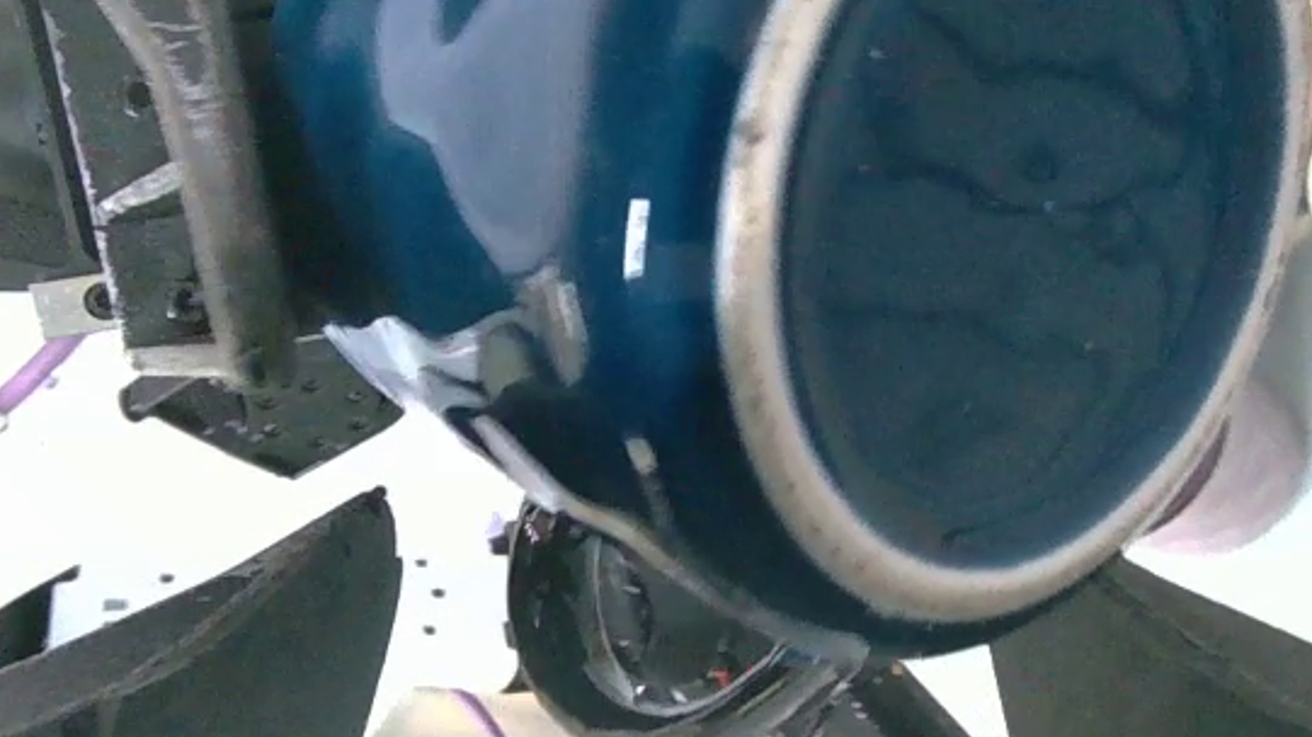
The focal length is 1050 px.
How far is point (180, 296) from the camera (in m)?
0.147
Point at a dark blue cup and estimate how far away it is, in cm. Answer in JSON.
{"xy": [799, 98], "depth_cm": 5.8}
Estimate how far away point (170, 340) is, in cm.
14.9
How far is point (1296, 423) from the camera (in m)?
0.404
